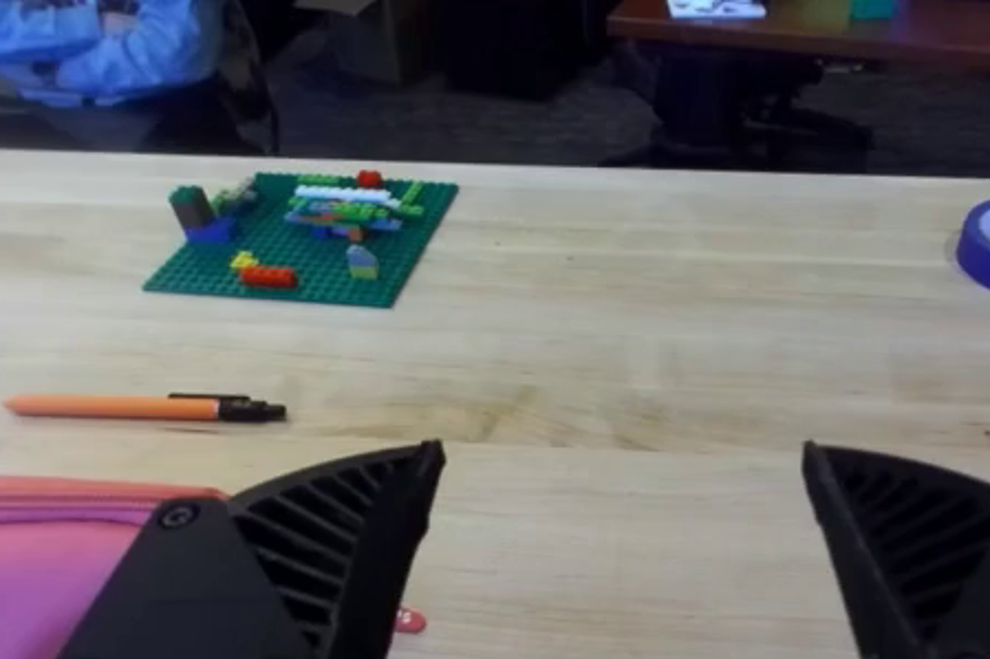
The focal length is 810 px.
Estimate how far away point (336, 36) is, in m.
2.854
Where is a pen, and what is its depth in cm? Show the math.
Pixel: (144, 406)
Edge pixels: (7, 407), (285, 407)
Size in the image = 285 - 7 = 278 px
Real size ~ 14.4 cm
Depth = focal length * real size / size in the image = 810 * 14.4 / 278 = 42.0 cm
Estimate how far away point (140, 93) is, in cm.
144.2
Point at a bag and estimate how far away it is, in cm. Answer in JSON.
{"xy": [12, 585], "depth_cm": 24.3}
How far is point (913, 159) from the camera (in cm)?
230.9
